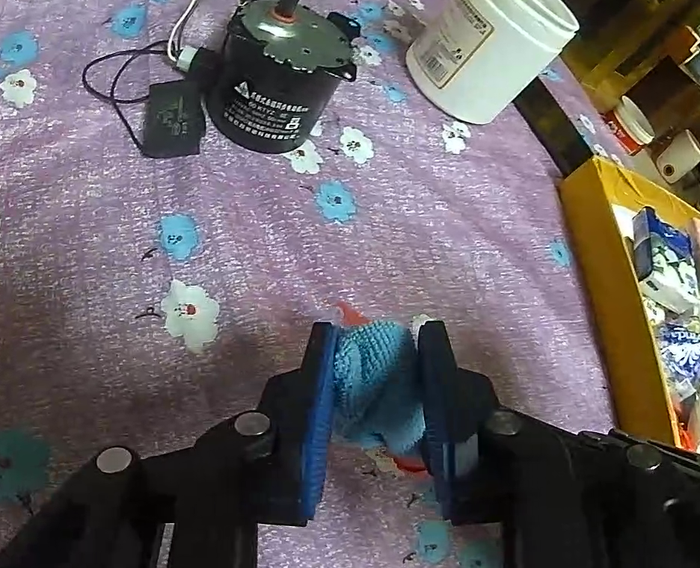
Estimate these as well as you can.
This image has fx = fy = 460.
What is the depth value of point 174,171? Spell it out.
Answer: One hundred eighty-five millimetres.
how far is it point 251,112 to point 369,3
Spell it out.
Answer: Two hundred twenty millimetres.
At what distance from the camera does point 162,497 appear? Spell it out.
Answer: Seventy-four millimetres.
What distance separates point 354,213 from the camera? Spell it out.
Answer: Two hundred twenty-five millimetres.
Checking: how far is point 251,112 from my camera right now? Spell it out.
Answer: One hundred ninety-two millimetres.
